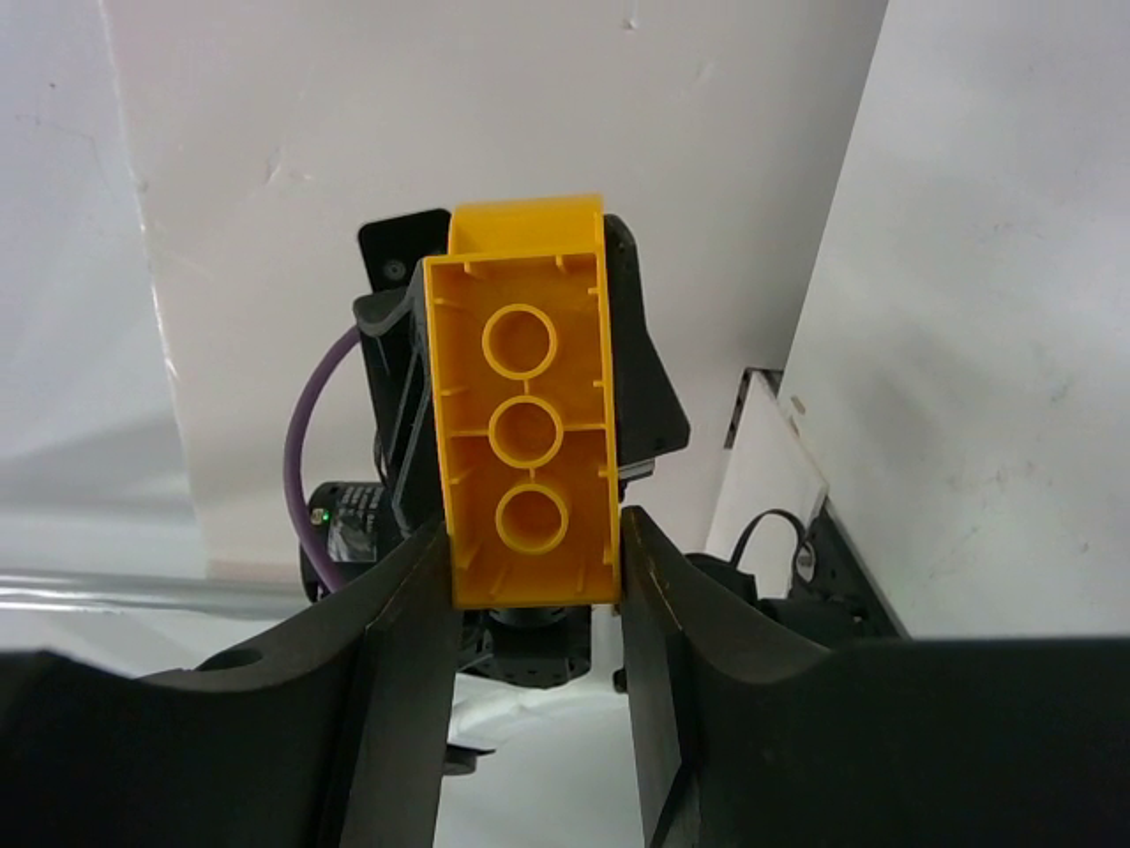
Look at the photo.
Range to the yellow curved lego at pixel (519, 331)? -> 129 mm
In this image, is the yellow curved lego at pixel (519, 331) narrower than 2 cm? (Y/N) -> N
